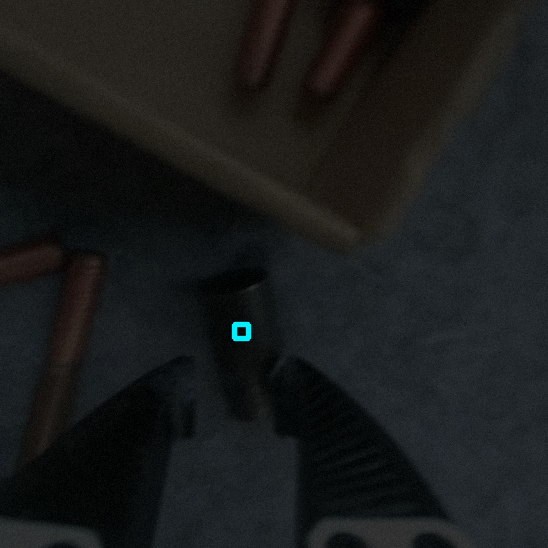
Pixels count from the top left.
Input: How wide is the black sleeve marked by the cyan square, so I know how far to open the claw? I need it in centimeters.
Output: 1.7 cm
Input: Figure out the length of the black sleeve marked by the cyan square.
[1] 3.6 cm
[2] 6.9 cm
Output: 1
